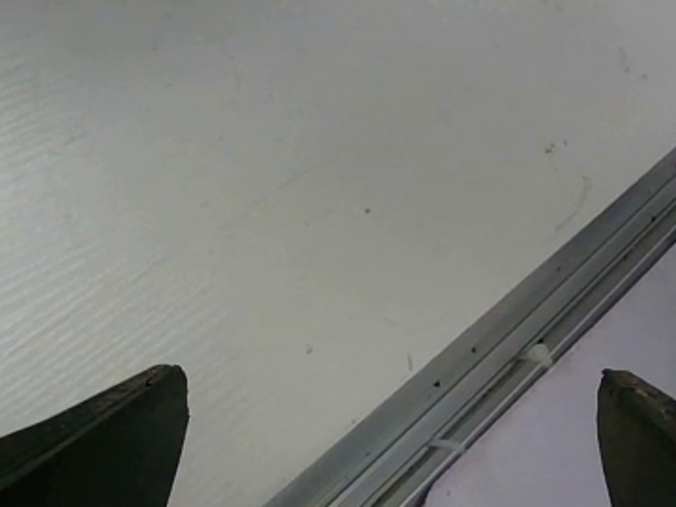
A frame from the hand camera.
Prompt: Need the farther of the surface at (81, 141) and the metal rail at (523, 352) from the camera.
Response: the metal rail at (523, 352)

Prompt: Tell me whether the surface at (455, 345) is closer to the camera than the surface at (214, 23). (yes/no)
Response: no

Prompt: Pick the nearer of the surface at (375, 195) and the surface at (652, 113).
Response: the surface at (375, 195)

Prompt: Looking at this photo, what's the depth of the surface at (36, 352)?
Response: about 22.9 centimetres

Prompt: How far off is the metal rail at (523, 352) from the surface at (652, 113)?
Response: about 16.2 centimetres

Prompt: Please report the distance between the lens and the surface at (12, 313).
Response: about 22.7 centimetres

